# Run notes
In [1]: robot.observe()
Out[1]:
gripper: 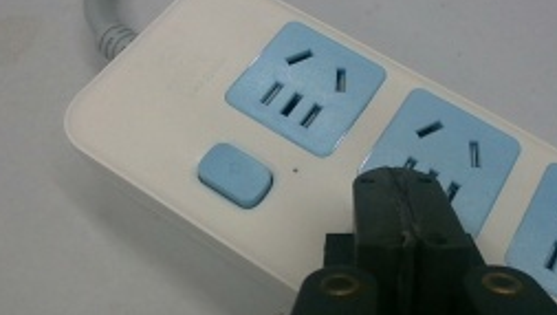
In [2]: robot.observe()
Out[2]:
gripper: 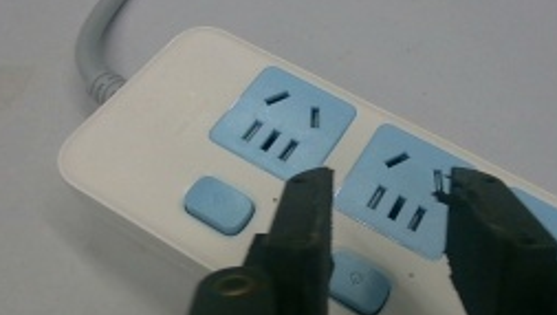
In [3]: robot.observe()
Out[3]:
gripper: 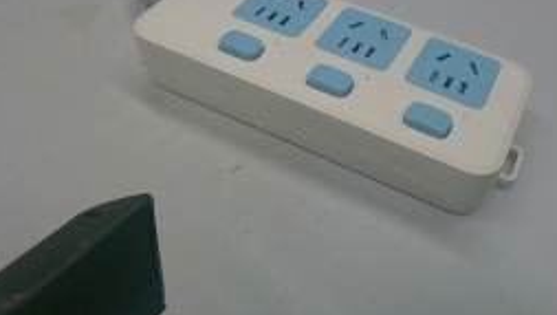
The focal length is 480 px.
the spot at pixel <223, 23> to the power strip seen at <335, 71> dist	0.058 meters
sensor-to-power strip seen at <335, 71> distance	0.194 meters
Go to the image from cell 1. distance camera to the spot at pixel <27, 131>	0.169 meters
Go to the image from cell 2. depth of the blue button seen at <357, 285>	0.119 meters
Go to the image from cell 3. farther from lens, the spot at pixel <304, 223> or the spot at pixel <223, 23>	the spot at pixel <223, 23>
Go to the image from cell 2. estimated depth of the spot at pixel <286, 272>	0.073 meters
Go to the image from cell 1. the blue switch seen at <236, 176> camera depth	0.122 meters
